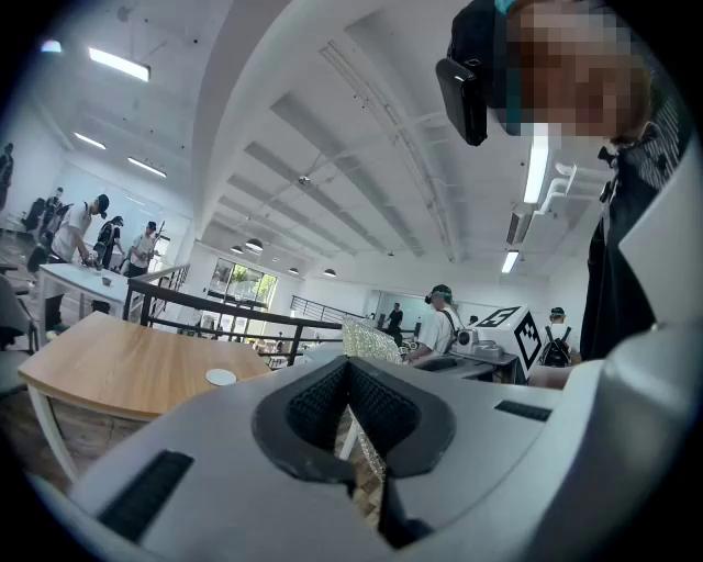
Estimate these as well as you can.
- Say which is nearer to the lens: the point at (377,213) or the point at (316,312).
- the point at (377,213)
- Give me the range from the camera to the point at (278,224). (Unit: metres)
- 5.98 m
- the point at (222,298) vs the point at (414,281), which is further away
- the point at (222,298)
- Estimate the distance from the camera to the point at (326,282). (Unit: metres)
- 7.38 m
